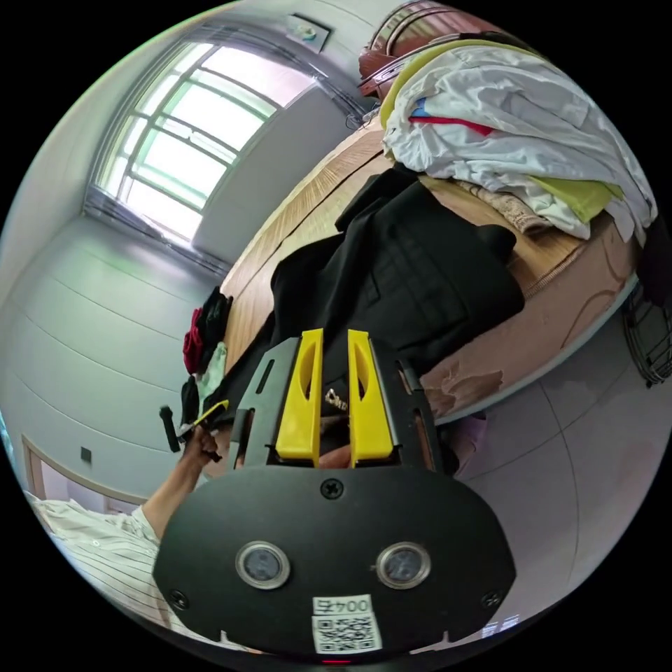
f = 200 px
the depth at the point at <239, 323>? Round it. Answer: Approximately 0.86m.
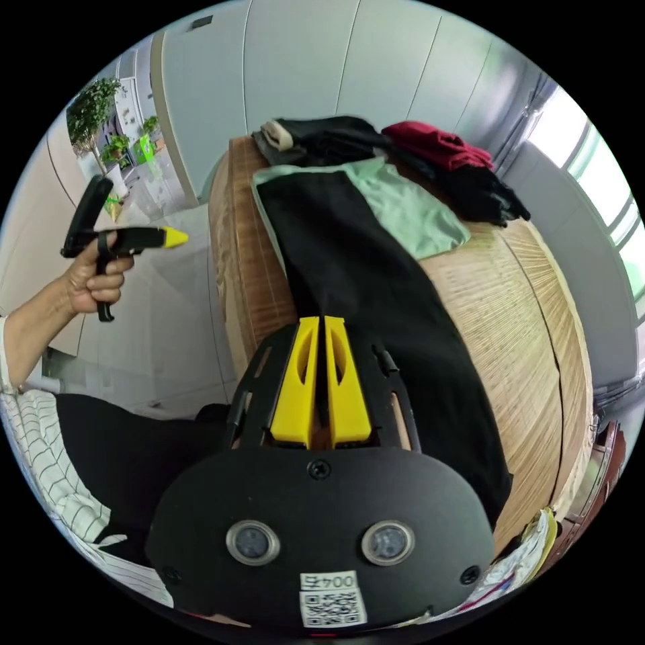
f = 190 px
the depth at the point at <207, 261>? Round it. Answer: Approximately 0.98m.
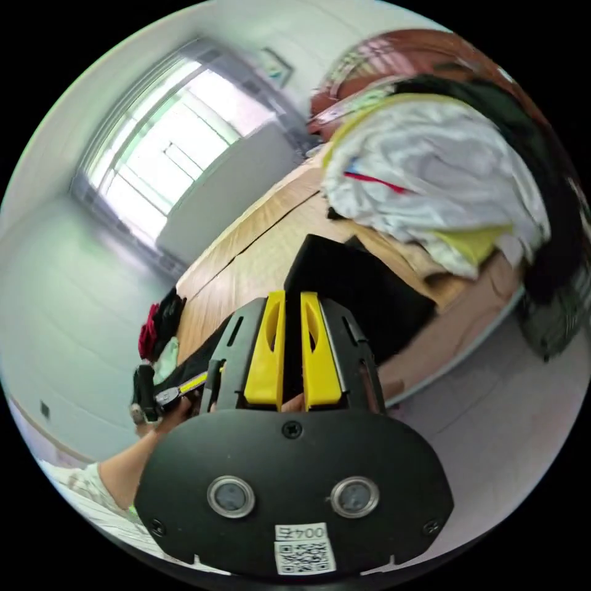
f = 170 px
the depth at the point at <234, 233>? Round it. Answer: Approximately 1.33m.
